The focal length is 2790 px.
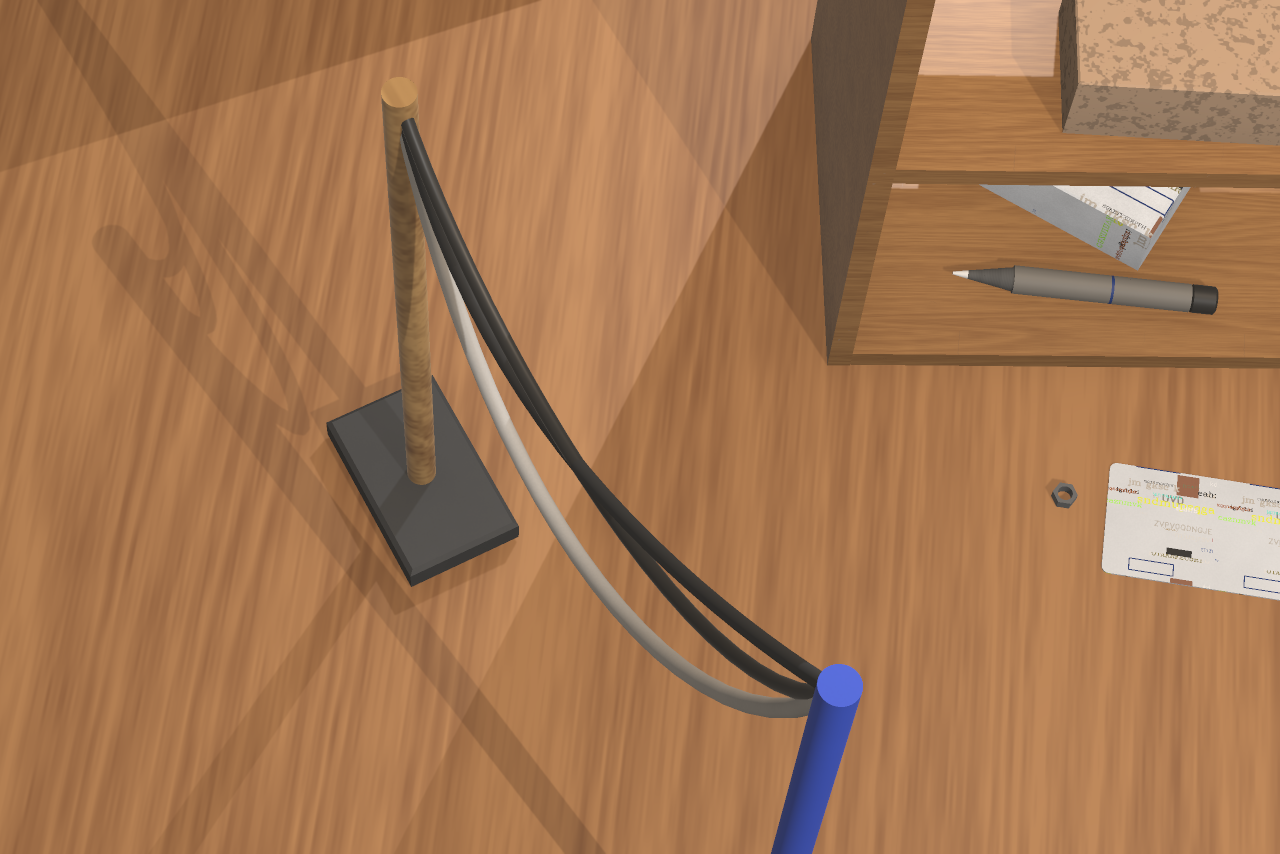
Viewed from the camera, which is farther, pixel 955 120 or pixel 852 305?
pixel 852 305

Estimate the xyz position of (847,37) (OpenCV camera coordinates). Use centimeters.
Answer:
(8.8, -16.6, 118.6)

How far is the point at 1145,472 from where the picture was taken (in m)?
1.234

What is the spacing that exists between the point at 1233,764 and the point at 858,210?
283 mm

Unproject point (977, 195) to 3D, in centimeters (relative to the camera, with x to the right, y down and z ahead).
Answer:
(15.6, -10.7, 128.5)

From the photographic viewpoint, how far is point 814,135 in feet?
4.293

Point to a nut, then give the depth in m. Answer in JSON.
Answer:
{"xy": [1067, 489], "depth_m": 1.227}

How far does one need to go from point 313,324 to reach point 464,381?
7.4cm

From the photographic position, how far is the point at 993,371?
1.255 meters

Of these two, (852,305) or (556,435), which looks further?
(852,305)

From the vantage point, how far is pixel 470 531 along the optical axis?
3.909 feet

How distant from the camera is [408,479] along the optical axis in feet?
3.941

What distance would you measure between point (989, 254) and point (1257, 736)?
0.250 meters

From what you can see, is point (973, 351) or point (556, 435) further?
point (973, 351)

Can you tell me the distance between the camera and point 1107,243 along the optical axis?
1.266 m

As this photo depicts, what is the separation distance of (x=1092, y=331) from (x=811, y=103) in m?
0.176

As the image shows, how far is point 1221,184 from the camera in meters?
1.121

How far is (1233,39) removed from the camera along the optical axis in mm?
1100
